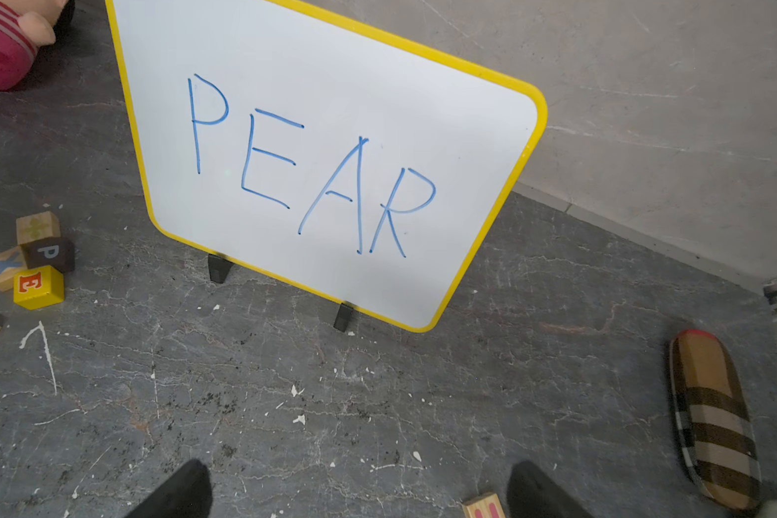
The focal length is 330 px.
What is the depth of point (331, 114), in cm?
23.2
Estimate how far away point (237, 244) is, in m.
0.323
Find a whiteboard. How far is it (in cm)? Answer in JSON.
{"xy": [335, 151], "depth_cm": 24.7}
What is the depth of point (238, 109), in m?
0.246
